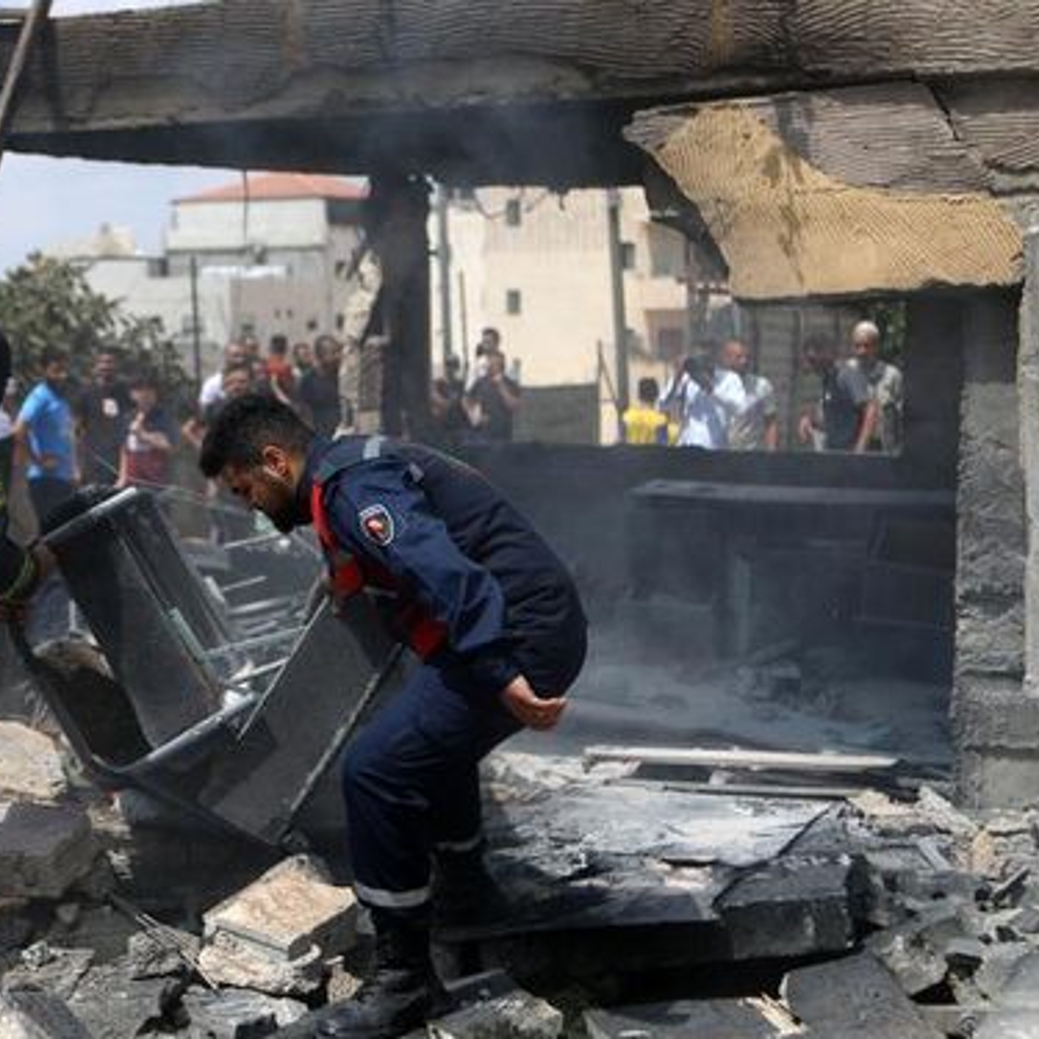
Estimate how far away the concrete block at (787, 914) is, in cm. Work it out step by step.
Opposite edges: (718, 907), (855, 907)
Real size ≈ 37.7 cm
Size in the image = 855 − 718 = 137 px
Focal length ≈ 1760 px
Distance = focal length × real size ÷ size in the image = 1760 × 37.7 ÷ 137 = 484.3 cm
